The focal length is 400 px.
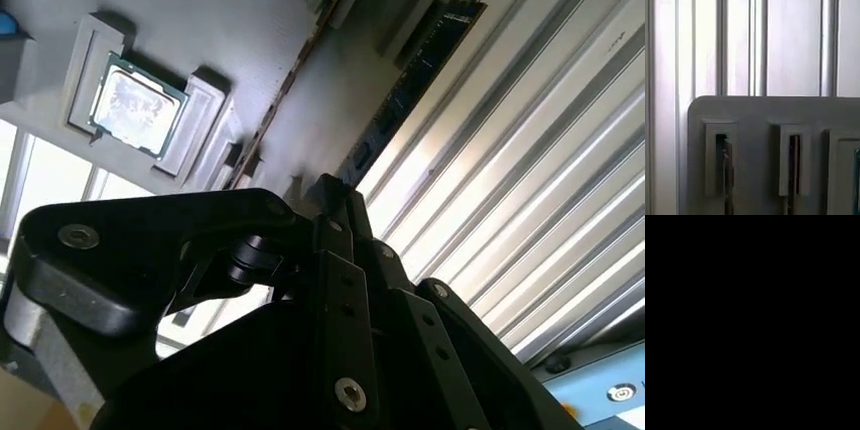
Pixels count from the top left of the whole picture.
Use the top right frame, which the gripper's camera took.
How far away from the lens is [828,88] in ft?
0.756

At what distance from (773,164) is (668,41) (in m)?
0.087

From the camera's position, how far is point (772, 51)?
227 mm

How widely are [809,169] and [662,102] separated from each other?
8.7 centimetres

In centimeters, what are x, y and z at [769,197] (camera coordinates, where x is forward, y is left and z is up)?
(21.4, -0.9, -4.8)

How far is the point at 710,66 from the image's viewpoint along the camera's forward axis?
222 millimetres

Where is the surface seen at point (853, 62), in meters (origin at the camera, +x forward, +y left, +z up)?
(0.233, -0.055, 0.024)

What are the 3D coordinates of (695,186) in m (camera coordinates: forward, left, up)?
(0.208, 0.030, -0.042)

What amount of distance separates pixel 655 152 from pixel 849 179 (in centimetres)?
10.4

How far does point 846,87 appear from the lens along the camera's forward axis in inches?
9.11

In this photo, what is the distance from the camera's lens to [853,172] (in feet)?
0.699

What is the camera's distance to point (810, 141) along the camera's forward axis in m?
0.198

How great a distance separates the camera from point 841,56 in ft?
0.761

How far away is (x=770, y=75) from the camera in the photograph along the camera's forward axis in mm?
226

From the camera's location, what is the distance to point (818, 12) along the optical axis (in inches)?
9.10
